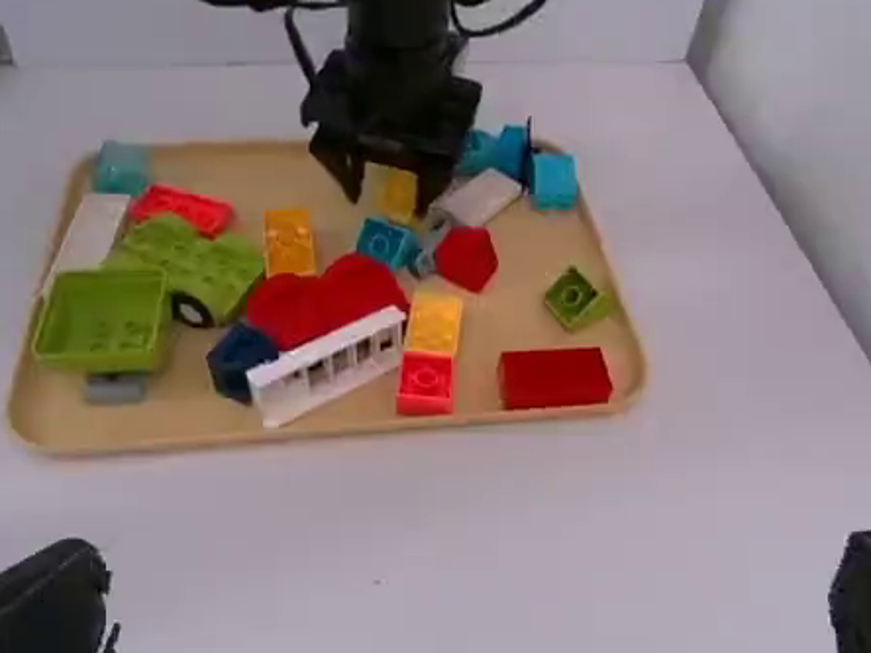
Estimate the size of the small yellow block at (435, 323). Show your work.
Physical size: about 3.1 cm
Edge pixels: (410, 320), (459, 327)
Apparent size = sqrt((459 - 410)^2 + (327 - 320)^2) = 49 px
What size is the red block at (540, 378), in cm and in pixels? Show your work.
Physical size: about 6.8 cm
Edge pixels: (499, 381), (608, 375)
Apparent size = sqrt((608 - 499)^2 + (381 - 375)^2) = 109 px
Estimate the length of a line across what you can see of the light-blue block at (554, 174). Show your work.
Physical size: about 4.0 cm
Edge pixels: (554, 155), (554, 208)
Apparent size = 208 - 155 = 53 px
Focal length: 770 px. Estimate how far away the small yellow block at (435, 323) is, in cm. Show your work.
Distance = focal length * physical size / apparent size = 770 * 3.1 / 49 = 48.7 cm
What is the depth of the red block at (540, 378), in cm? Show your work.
Distance = focal length * physical size / apparent size = 770 * 6.8 / 109 = 48.0 cm
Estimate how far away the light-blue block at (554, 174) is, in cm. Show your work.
Distance = focal length * physical size / apparent size = 770 * 4.0 / 53 = 58.1 cm
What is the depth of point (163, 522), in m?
0.405
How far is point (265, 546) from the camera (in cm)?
40.3
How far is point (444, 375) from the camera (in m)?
0.467
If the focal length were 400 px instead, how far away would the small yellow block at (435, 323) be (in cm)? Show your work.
Distance = focal length * physical size / apparent size = 400 * 3.1 / 49 = 25.3 cm
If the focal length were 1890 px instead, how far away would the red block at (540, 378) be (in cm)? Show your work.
Distance = focal length * physical size / apparent size = 1890 * 6.8 / 109 = 117.9 cm
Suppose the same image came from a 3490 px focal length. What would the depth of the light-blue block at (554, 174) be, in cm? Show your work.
Distance = focal length * physical size / apparent size = 3490 * 4.0 / 53 = 263.4 cm
